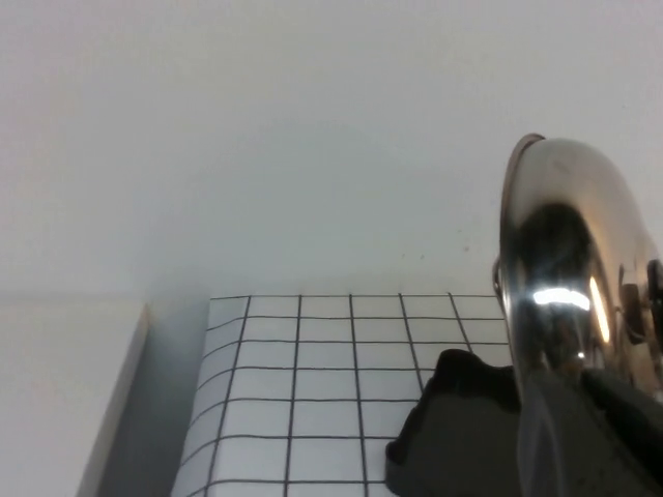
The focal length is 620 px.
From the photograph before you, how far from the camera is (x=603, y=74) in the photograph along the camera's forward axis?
570mm

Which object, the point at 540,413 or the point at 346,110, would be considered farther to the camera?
the point at 346,110

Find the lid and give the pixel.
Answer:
(566, 259)

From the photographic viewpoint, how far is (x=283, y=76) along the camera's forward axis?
1.838ft

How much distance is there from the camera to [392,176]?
0.604 metres

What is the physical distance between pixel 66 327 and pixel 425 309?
349 mm

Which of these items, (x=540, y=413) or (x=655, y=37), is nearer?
(x=540, y=413)

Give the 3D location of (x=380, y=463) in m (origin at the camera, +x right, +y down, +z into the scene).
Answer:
(0.036, 0.139, 0.420)

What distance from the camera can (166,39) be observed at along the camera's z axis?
54.4 cm

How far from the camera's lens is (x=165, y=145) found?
0.583m

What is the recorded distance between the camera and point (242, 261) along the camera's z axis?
2.090 feet

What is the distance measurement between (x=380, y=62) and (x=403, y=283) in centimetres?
22.5

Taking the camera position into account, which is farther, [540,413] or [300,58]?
[300,58]

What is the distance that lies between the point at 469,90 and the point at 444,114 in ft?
0.098

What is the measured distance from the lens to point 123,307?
64.6cm

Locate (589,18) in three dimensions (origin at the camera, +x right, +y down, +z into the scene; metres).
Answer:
(0.228, -0.207, 0.548)

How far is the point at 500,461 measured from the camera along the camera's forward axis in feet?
1.410

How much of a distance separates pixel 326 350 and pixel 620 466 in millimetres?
481
